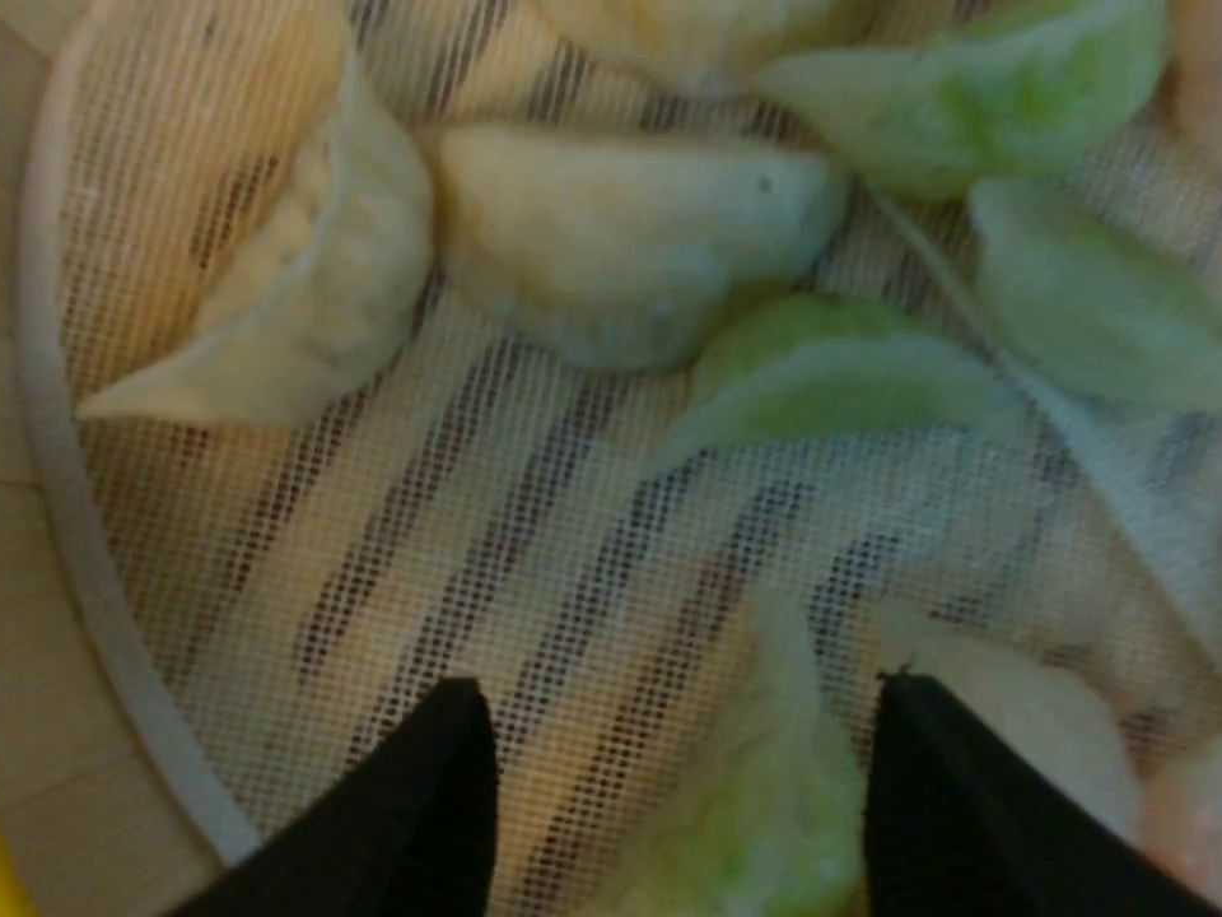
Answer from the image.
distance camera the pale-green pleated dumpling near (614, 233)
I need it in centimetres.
13.8

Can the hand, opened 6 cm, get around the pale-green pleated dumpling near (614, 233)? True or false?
True.

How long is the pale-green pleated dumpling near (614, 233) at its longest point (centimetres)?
4.7

